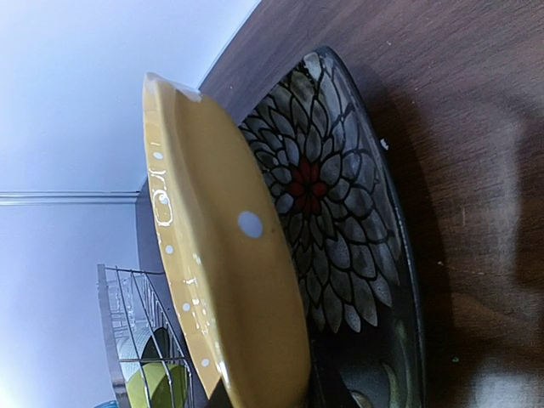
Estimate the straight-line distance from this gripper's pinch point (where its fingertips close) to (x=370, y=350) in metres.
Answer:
0.041

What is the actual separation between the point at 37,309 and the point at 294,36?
881 mm

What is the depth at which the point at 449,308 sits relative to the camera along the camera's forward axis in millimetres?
89

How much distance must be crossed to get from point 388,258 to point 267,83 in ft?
0.482

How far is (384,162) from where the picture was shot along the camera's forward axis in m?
0.091

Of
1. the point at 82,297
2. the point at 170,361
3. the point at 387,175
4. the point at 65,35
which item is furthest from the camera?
the point at 82,297

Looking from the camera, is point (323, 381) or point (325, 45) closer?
point (323, 381)

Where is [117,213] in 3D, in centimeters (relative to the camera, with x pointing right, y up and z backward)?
(-47.2, -3.5, -77.4)

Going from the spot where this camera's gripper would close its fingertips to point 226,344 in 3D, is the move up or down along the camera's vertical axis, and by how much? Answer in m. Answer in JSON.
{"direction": "up", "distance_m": 0.026}

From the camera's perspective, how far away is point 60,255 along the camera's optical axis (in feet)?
2.130

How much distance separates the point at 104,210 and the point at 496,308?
896mm

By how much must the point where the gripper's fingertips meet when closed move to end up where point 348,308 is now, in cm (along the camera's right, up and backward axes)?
(3.0, 0.8, -2.6)

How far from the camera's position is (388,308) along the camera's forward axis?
0.097 m

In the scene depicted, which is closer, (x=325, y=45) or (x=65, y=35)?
(x=325, y=45)

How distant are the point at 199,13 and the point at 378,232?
0.865ft

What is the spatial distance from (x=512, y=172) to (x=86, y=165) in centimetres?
68.5

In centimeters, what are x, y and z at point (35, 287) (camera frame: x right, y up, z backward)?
(-67.0, -23.8, -58.3)

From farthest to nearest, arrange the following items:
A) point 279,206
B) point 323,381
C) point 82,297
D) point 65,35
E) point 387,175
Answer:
point 82,297 → point 65,35 → point 279,206 → point 387,175 → point 323,381

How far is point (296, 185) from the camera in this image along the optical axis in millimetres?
149

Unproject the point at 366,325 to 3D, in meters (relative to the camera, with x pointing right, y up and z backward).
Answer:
(0.038, -0.051, -0.108)

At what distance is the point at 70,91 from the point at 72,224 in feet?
1.780

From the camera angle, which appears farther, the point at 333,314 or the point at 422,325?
the point at 333,314

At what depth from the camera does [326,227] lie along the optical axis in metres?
0.131

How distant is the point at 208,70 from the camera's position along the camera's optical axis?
0.966ft

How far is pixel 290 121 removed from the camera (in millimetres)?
142

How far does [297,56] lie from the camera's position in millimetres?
162

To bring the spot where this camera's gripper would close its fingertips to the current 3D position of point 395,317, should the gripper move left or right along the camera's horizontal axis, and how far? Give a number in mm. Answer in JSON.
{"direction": "right", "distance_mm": 41}
